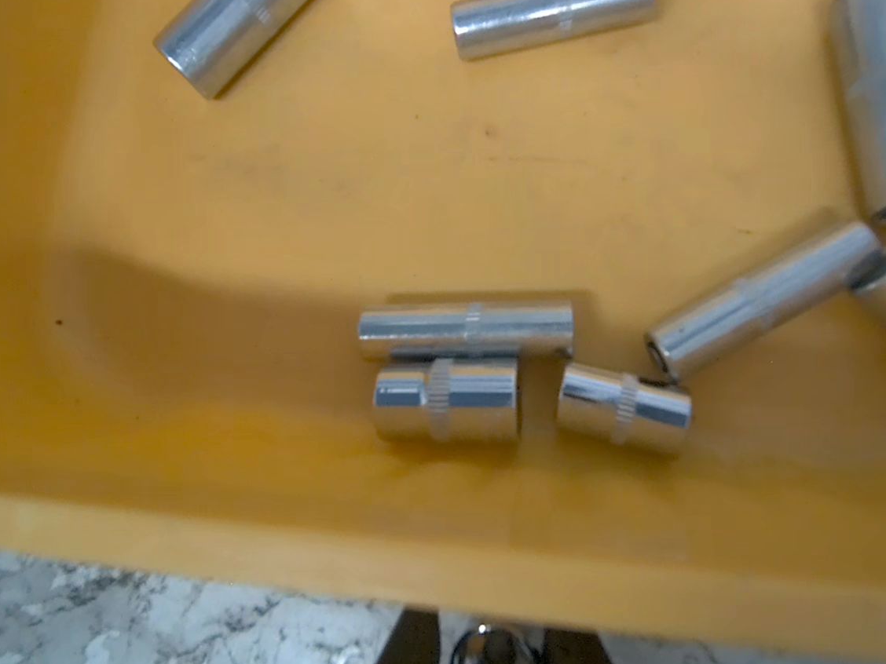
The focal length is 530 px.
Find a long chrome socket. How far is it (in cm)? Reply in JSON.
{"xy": [785, 286], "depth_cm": 10.5}
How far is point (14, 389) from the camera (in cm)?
11.5
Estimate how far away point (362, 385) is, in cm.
12.4
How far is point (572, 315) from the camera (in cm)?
11.0
